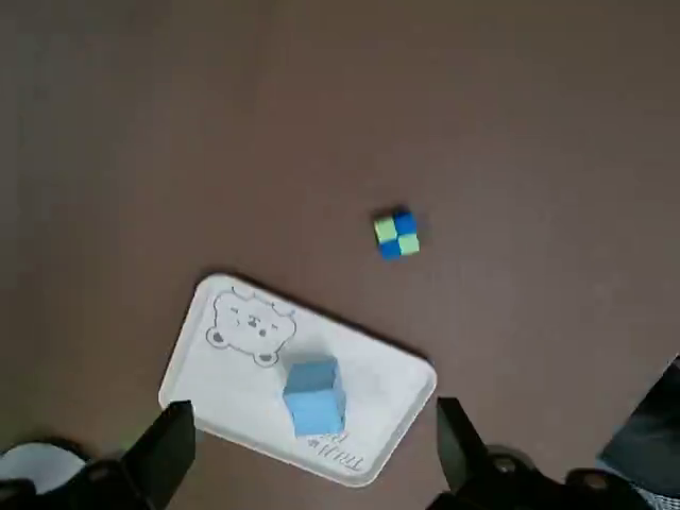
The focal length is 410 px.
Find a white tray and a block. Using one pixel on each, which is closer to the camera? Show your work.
White tray: pixel (227, 366), depth ≈ 50.9 cm
Block: pixel (315, 398), depth ≈ 45.7 cm
Depths: 45.7 < 50.9
Closer: block
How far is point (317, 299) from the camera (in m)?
0.48
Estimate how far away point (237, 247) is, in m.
0.46
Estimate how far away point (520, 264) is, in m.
0.46
